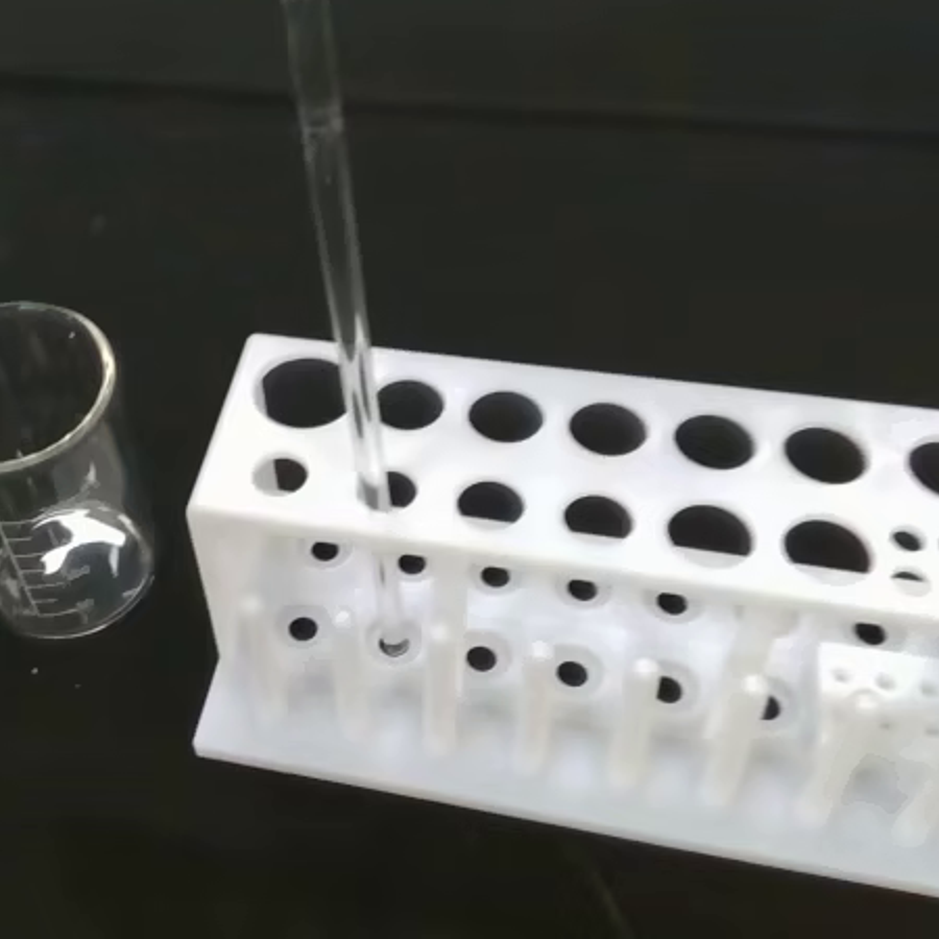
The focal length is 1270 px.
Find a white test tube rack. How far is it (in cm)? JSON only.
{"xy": [570, 566], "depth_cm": 33.0}
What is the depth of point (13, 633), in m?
0.429
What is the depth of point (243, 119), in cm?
60.2
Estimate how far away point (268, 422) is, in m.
0.370
